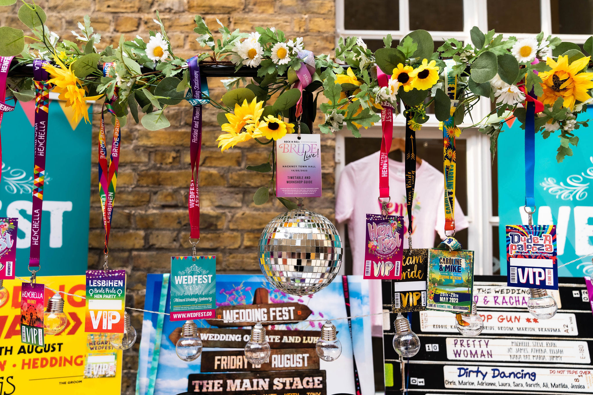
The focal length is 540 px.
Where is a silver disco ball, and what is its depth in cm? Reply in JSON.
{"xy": [300, 251], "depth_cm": 125.8}
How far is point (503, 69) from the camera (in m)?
1.204
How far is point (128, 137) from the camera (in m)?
2.004
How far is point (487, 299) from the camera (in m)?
1.784
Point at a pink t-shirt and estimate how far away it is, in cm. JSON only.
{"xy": [367, 203], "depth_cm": 207.0}
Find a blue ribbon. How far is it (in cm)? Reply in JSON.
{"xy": [529, 154], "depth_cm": 132.3}
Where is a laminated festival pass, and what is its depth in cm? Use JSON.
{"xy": [384, 247], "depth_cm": 128.3}
